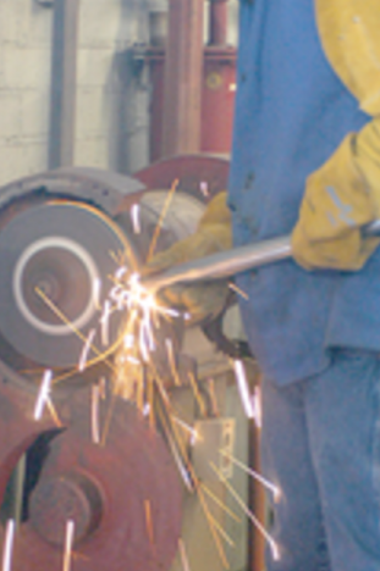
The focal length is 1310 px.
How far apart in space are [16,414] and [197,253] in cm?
41

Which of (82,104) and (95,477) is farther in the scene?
(82,104)

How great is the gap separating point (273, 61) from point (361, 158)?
11.1 inches

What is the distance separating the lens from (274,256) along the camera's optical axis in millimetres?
1862

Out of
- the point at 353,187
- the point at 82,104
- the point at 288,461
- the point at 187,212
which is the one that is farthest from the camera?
the point at 82,104

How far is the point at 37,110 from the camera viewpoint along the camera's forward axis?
3.03 m

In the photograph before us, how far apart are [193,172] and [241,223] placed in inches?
21.9

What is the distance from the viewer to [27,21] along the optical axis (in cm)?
296

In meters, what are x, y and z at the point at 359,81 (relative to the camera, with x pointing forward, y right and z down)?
(1.74, 0.23, -0.27)

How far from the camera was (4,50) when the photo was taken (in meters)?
2.88

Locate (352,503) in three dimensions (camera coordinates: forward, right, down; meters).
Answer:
(1.86, 0.23, 0.31)

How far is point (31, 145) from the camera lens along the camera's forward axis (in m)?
3.01

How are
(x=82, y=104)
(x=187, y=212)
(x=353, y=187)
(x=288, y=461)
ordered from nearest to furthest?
(x=353, y=187), (x=288, y=461), (x=187, y=212), (x=82, y=104)

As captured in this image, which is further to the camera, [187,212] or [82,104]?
[82,104]

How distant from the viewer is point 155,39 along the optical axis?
11.3 ft

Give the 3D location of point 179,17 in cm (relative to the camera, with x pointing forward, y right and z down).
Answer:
(320, -3, -66)

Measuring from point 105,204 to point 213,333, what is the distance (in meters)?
0.34

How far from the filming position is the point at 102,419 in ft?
6.96

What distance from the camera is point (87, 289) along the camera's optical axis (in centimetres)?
209

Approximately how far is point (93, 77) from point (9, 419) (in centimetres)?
130

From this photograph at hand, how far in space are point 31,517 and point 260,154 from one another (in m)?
0.72

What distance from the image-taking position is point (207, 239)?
7.17 feet

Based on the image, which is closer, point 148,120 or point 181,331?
point 181,331
